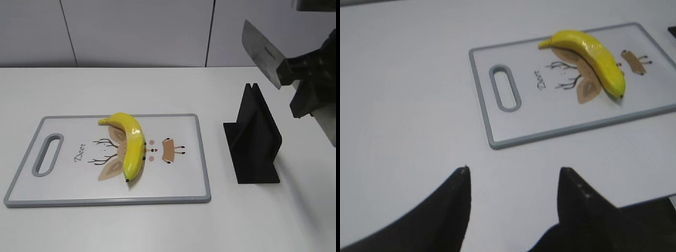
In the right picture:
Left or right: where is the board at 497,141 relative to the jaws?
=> left
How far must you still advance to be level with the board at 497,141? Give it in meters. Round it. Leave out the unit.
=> 0.26
